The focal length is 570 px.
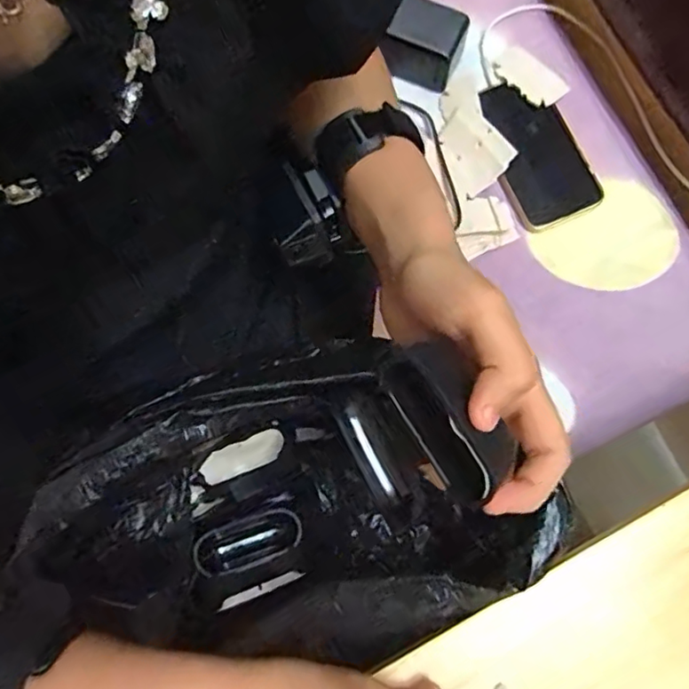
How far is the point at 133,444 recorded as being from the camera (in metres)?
0.320

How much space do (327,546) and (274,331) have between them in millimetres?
150

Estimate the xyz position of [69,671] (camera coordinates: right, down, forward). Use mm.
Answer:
(-102, 121, 212)

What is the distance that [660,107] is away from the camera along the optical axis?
19.57 inches

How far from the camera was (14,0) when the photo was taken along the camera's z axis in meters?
0.177

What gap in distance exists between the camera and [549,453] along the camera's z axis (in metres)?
0.232

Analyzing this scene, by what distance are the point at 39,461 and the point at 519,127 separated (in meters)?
0.476

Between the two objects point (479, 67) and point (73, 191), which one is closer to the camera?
point (73, 191)

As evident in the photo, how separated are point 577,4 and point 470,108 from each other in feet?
0.482

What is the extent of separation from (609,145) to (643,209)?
71mm

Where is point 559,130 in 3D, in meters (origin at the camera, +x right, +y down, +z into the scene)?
(0.197, -0.196, 0.523)

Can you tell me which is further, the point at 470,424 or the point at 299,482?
the point at 299,482

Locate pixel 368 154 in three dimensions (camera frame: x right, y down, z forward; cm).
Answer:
(1.3, -10.1, 30.3)

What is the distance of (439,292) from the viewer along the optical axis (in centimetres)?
23.3

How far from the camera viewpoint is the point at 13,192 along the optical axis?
0.203 meters

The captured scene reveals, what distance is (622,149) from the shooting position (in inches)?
20.28

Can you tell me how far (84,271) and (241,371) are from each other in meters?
0.120

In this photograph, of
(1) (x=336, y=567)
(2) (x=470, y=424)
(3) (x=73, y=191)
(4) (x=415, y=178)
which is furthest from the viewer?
(1) (x=336, y=567)

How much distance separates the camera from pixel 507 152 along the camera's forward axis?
0.509 m

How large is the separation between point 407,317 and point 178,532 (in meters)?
0.215

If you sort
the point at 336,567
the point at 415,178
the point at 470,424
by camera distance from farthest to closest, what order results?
the point at 336,567 > the point at 415,178 > the point at 470,424

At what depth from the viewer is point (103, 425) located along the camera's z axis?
0.359 metres

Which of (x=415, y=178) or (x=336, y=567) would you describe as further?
(x=336, y=567)
